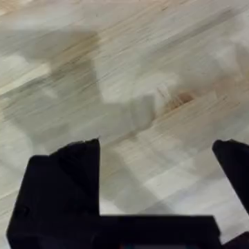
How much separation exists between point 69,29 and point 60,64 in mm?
50

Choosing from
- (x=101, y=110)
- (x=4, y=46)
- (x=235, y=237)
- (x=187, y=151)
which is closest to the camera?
(x=4, y=46)

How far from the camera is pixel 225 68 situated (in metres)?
0.43

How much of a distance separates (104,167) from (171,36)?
0.750 ft

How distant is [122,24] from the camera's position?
0.37m

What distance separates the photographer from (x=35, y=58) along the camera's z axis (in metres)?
0.34

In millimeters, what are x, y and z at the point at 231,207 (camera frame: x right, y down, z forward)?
(197, 155, 489)

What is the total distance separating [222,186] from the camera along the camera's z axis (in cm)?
47.3

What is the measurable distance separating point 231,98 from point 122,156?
0.21 metres

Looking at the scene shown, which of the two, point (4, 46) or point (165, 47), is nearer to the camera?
point (4, 46)

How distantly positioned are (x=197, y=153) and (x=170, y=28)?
21.1 centimetres

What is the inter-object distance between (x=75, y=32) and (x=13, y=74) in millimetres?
107

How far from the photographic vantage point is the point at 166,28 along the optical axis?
389 millimetres

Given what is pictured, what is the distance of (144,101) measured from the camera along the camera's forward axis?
1.316 feet

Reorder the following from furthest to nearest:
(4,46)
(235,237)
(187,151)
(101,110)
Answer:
(235,237), (187,151), (101,110), (4,46)

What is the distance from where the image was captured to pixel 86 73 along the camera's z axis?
36.9 centimetres

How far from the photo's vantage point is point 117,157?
0.41 metres

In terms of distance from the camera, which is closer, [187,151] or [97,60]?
[97,60]

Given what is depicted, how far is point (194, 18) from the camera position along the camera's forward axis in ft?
1.31

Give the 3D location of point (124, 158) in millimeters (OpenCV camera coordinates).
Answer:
(-1, 55, 411)

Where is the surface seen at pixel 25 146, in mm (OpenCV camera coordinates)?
(-148, 33, 364)

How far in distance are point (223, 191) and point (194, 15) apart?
30.7 centimetres

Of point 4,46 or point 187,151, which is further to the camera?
point 187,151
